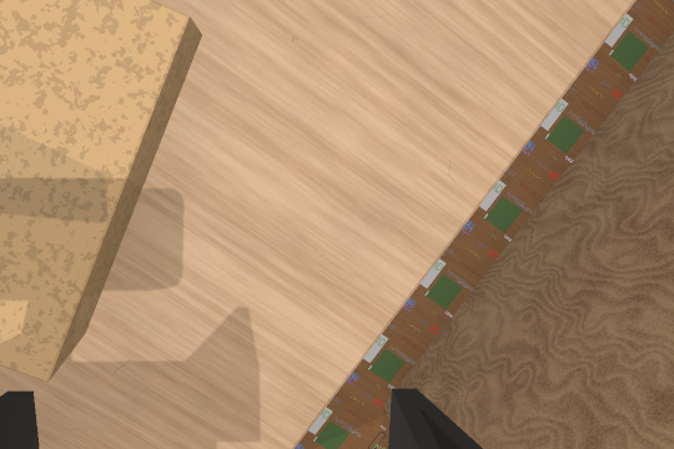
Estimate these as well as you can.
Where do I need to move, side to side and up and down, to be pointing at the box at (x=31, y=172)?
Answer:
left 2.9 in; up 1.1 in
Side offset from my fingertips to the spot at (x=497, y=154)?
Answer:
right 4.5 in
In the tool frame, what's the up-or-down component of the offset to the spot at (x=497, y=154) from the tool axis?
Answer:
up 1.0 in
Forward gap along the tool axis between gripper tips and the box?
Answer:
about 4.6 in
does the gripper need to shift left to line up with the spot at (x=407, y=275)
Answer:
no
how much left or right till im lined up with the spot at (x=64, y=397)
Answer:
left 3.5 in
What's the remaining forward stroke to the spot at (x=497, y=154)?
Answer:
about 6.9 in
